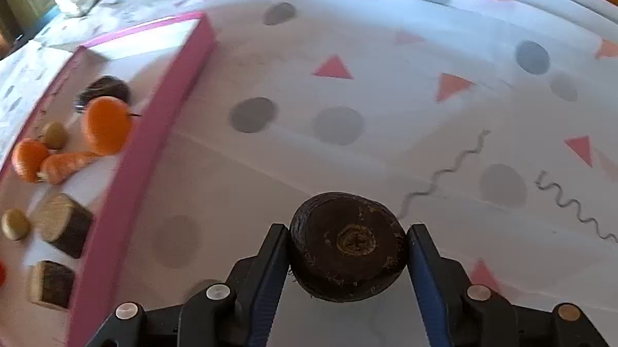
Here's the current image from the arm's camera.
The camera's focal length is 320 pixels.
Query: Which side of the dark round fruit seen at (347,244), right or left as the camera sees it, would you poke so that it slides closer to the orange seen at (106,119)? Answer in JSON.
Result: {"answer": "right"}
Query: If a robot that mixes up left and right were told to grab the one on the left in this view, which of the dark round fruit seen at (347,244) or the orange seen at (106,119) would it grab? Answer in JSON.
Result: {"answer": "the dark round fruit"}
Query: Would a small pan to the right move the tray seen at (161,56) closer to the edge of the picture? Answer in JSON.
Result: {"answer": "yes"}
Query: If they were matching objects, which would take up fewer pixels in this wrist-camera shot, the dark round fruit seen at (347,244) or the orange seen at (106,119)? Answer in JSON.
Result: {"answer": "the orange"}
